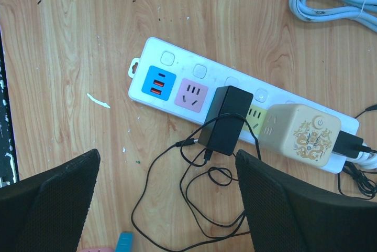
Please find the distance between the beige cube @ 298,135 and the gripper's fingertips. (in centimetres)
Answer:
about 15 centimetres
